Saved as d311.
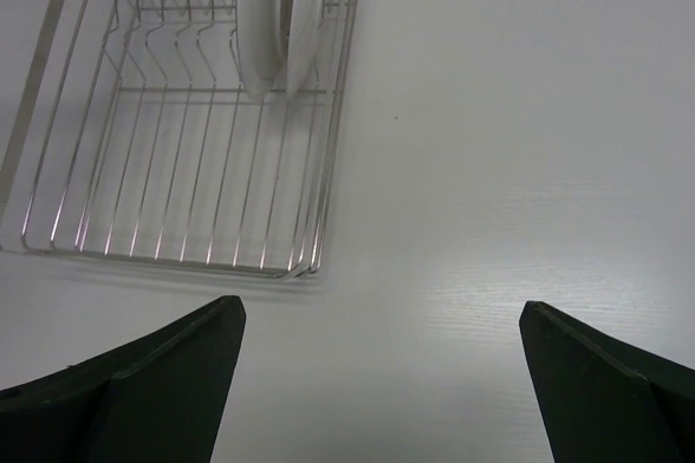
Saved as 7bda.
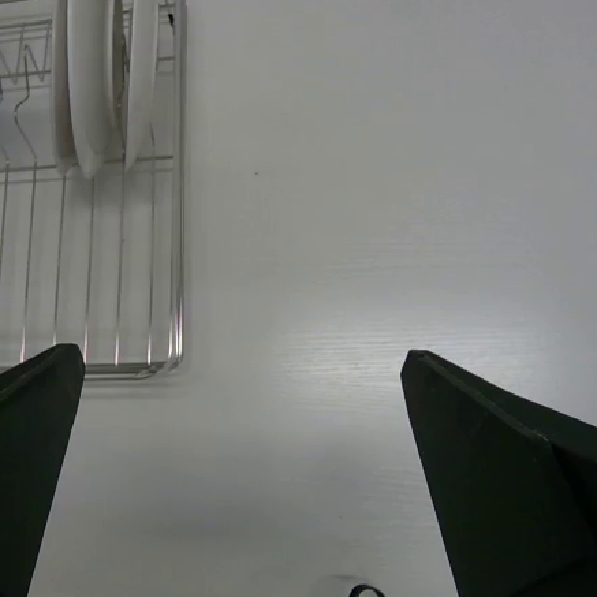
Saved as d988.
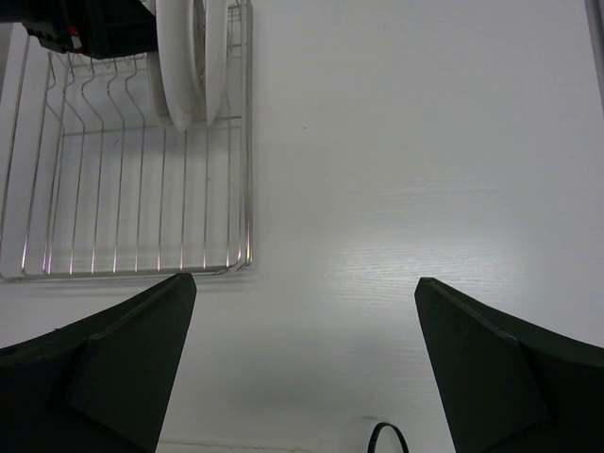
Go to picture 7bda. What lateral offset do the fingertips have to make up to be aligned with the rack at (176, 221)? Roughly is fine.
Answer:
left: 61 mm
